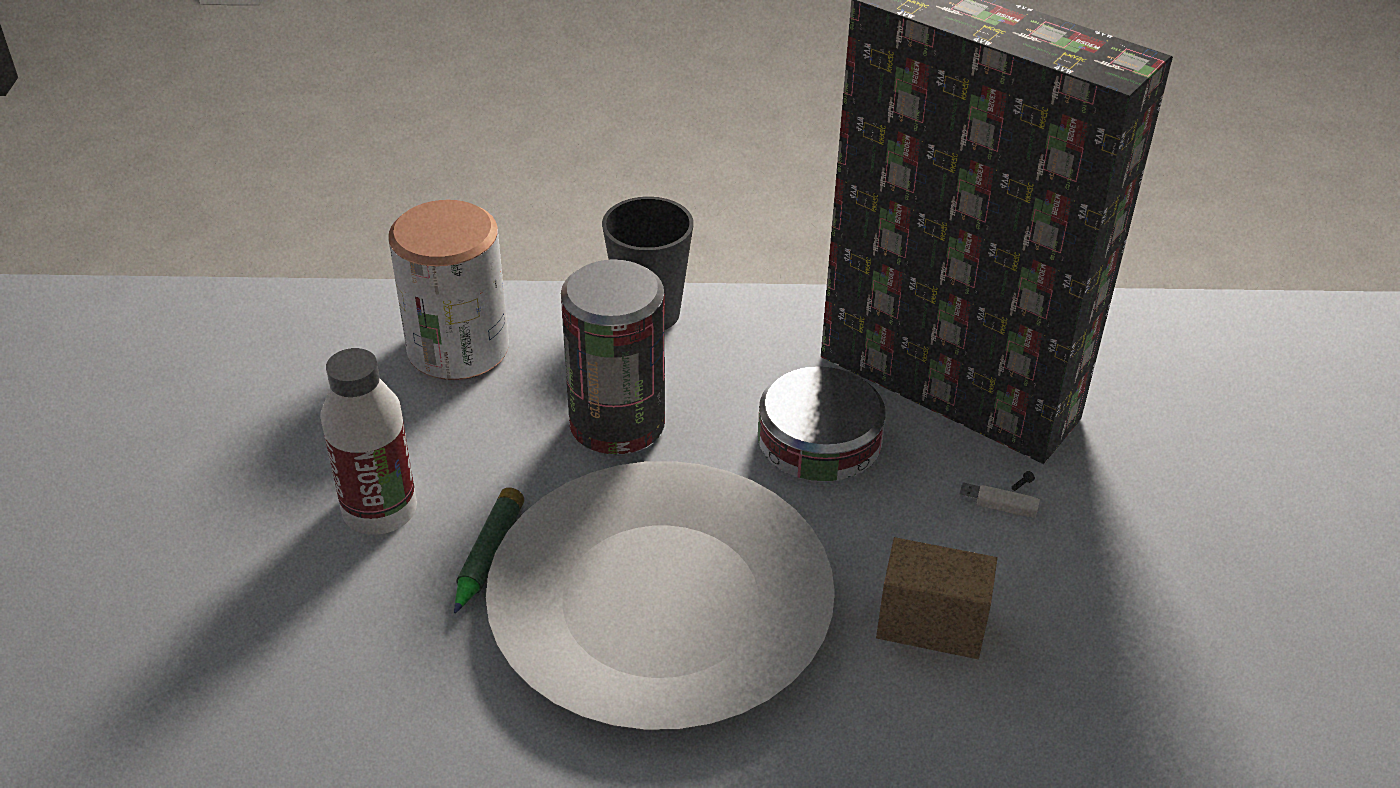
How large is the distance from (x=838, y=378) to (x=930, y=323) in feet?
0.238

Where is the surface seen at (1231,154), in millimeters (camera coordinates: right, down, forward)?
(875, -394, 2433)

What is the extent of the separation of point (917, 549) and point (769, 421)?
153mm

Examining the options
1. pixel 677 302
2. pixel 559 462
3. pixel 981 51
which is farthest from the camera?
pixel 677 302

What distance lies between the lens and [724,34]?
8.897 feet

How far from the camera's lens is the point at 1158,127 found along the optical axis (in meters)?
2.492

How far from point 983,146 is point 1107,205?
0.268 ft

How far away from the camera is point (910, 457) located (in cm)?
100.3

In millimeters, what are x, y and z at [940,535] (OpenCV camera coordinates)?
(155, 91, 951)

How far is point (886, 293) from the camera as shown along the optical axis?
1.003 m

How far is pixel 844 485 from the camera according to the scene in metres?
0.983

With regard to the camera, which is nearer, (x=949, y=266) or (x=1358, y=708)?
(x=1358, y=708)

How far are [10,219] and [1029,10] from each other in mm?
1866

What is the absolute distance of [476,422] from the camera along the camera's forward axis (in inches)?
40.33

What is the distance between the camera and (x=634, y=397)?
0.965 m

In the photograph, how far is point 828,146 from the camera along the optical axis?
243.8cm

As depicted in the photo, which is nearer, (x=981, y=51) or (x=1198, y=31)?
(x=981, y=51)

